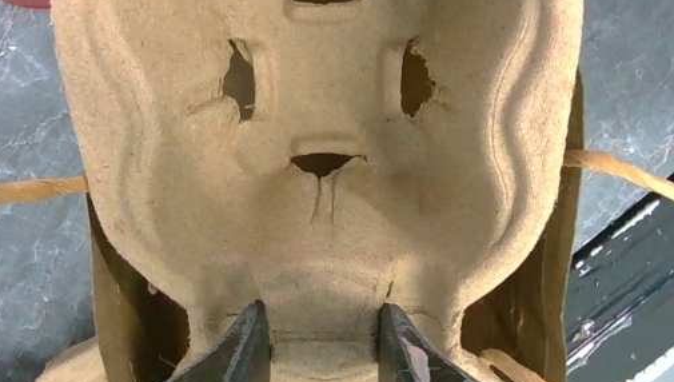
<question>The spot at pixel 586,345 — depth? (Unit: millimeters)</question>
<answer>Looks like 453 millimeters.</answer>
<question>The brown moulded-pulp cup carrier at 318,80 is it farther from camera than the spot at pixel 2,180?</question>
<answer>no</answer>
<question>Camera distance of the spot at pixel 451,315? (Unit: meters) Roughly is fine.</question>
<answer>Somewhere near 0.14 meters.</answer>
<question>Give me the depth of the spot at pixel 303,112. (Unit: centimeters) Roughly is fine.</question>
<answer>The spot at pixel 303,112 sits about 16 centimeters away.</answer>
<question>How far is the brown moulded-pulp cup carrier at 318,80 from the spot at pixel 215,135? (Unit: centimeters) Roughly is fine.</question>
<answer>Looks like 3 centimeters.</answer>
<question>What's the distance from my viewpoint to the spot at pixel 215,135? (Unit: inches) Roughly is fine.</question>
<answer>That's 6 inches.</answer>
